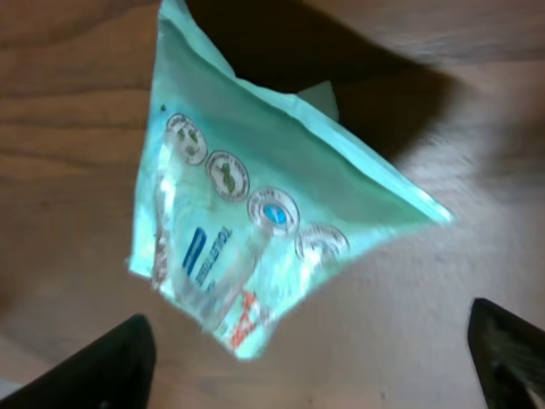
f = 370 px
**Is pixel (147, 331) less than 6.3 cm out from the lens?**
no

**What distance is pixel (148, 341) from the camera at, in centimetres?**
9.7 cm

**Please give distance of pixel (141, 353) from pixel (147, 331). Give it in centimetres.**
0.7 cm

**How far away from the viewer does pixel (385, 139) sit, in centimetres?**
10.2 cm

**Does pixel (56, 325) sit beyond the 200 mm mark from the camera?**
yes

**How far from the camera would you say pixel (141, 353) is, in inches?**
3.6 in

